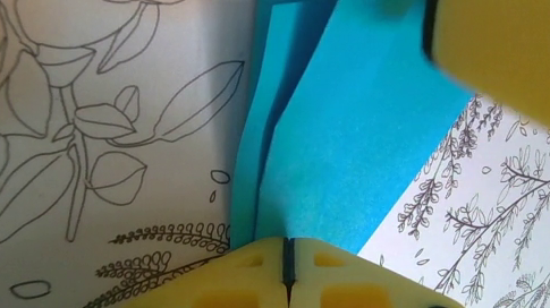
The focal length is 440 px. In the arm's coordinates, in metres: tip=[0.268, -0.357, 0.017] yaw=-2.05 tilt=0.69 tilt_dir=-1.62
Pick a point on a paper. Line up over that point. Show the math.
Paper: at (366, 86)
Where the gripper would land: (279, 253)
Offset right in the image ≈ 0.021 m
Offset up in the image ≈ 0.036 m
Image right, in the arm's axes = (cos(yaw), sin(yaw)) = (cos(-2.05), sin(-2.05)) = (-0.461, -0.887)
Image up, in the arm's axes = (-sin(yaw), cos(yaw)) = (0.887, -0.461)
Move = offset right × image right + offset up × image up = 0.021 × (-0.461, -0.887) + 0.036 × (0.887, -0.461) = (0.022, -0.035) m
Goal = tip + move = (0.268, -0.357) + (0.022, -0.035) = (0.290, -0.392) m
Distance to move = √(0.022² + (-0.035)²) = 0.041 m
Lined up before the move (within 0.02 m)? 0.041 ≥ 0.02, so no
